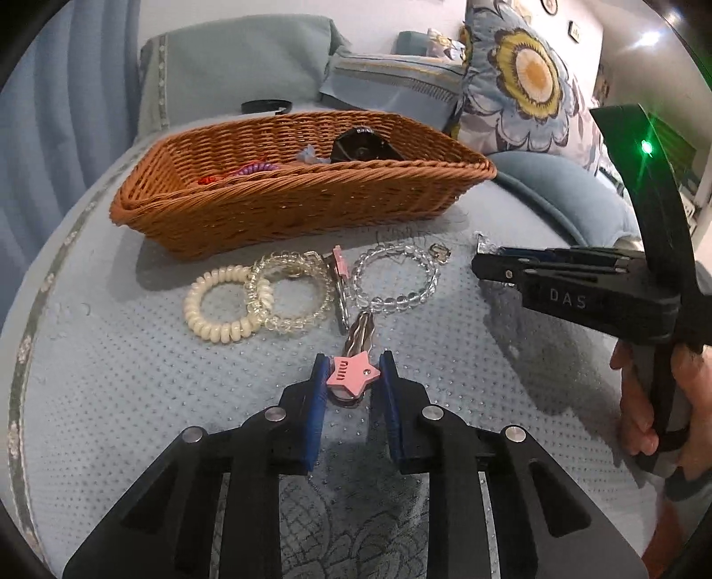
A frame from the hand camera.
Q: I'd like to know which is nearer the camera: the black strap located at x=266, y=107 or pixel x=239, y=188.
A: Pixel x=239, y=188, it seems.
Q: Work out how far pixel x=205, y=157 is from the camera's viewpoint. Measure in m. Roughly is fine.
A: 0.24 metres, roughly.
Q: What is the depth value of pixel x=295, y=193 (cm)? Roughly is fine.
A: Close to 15 centimetres.
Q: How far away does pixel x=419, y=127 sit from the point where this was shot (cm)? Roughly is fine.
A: Depth: 26 centimetres.
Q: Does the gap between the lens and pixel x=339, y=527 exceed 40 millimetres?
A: Yep.
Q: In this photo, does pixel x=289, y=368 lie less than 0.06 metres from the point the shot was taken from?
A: Nope.
